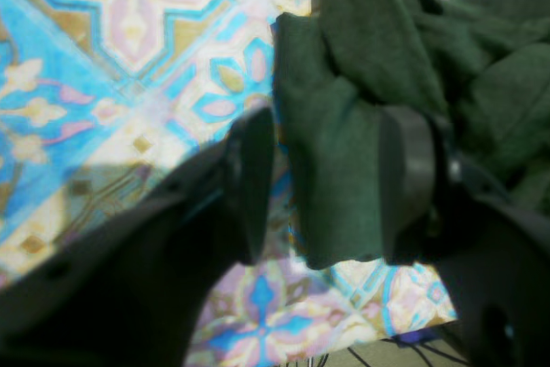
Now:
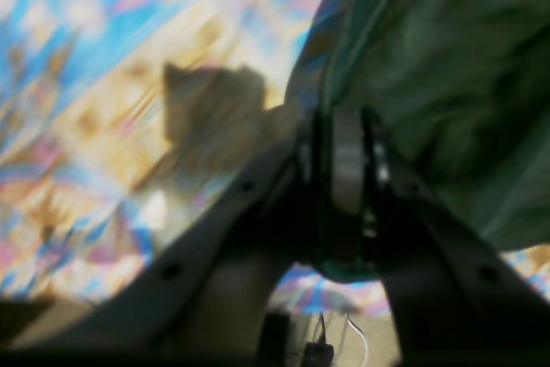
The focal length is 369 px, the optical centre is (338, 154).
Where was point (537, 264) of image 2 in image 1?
hidden
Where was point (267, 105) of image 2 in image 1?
hidden
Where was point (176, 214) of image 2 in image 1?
hidden
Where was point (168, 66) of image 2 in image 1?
[104, 180]
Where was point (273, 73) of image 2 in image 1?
hidden
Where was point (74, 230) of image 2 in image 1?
hidden
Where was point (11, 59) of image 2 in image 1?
out of view
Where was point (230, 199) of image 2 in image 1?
on the gripper
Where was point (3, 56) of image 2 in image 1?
out of view
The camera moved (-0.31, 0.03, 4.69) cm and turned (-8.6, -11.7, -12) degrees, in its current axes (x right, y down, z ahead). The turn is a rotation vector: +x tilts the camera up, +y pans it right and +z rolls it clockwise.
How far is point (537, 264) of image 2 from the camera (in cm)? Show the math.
Same point in image 1: hidden, so can't triangulate
Depth: about 20.4 cm
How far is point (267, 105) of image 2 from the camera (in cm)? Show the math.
Same point in image 1: hidden, so can't triangulate
Depth: about 16.3 cm
